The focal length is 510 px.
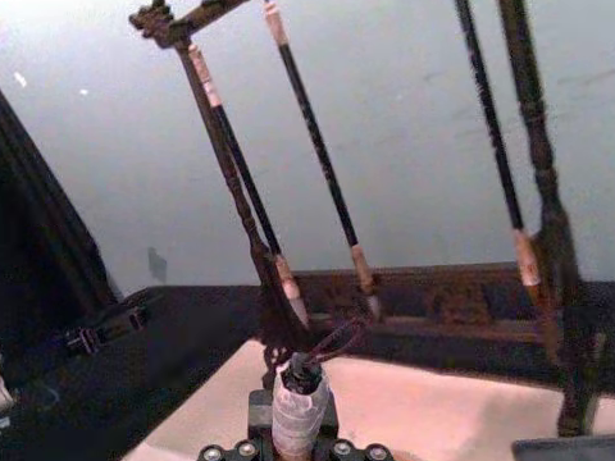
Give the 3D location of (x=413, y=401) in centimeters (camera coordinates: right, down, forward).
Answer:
(8.5, 13.9, 41.2)

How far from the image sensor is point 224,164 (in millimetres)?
444

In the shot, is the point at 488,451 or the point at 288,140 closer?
the point at 488,451

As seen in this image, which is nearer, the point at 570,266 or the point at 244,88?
the point at 570,266

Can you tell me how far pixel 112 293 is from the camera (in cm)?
108.7

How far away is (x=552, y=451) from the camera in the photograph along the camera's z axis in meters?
0.266

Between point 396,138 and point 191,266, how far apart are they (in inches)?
18.69

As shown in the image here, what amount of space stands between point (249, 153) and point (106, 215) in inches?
17.37

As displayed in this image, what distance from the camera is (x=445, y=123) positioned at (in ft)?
1.625

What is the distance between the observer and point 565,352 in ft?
1.017

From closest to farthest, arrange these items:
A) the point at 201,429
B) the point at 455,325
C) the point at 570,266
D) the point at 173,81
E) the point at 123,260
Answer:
the point at 570,266
the point at 455,325
the point at 201,429
the point at 173,81
the point at 123,260

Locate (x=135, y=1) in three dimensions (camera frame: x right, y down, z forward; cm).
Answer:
(-22.6, -30.0, 65.0)

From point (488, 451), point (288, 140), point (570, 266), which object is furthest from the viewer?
point (288, 140)

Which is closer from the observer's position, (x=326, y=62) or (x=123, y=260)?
(x=326, y=62)

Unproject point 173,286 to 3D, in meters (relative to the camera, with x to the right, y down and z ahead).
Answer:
(-0.253, 0.105, 0.934)

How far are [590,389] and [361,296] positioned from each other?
169 mm

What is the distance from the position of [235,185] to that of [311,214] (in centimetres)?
21.1

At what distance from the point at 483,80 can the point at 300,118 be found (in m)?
0.321

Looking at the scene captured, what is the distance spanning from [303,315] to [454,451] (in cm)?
17.2

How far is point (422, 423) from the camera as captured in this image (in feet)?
1.265

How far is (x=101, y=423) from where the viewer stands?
55.2 cm

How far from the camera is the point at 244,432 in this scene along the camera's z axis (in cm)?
45.2

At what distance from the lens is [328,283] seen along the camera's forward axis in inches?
17.35
